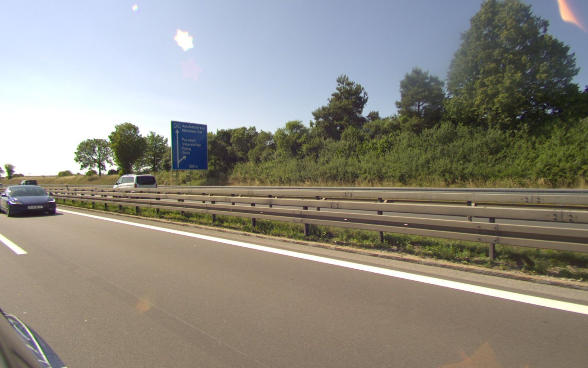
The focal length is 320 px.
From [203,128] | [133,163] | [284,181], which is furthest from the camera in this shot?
[133,163]

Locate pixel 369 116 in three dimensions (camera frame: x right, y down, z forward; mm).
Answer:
(7998, -6956, 34495)

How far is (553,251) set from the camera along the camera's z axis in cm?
517

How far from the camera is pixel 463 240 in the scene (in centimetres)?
626

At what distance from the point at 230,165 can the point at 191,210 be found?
3198 centimetres

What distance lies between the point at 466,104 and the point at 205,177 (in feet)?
103

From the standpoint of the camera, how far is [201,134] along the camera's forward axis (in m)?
43.1

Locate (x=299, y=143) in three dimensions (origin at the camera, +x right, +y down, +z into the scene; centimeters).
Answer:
(62, -425, 3515)

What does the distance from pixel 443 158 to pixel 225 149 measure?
93.9ft

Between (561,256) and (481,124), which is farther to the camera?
(481,124)

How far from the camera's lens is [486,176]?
20.7m

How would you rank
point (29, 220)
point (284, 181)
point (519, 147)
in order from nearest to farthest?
point (29, 220) < point (519, 147) < point (284, 181)

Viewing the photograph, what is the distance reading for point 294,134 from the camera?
35.5 meters

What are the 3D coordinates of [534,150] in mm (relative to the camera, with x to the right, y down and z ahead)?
(15190, -2039, 20556)

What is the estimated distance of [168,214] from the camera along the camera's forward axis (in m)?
12.8

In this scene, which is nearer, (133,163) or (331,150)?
(331,150)

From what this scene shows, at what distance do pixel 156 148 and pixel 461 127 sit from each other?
55.7 m

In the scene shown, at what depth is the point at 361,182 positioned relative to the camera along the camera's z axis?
2621cm

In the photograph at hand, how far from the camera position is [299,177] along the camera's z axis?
31003mm

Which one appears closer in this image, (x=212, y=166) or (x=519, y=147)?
(x=519, y=147)

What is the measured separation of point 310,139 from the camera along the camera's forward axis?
3624 cm

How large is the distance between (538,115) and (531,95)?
3891 mm

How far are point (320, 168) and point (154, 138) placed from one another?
1848 inches
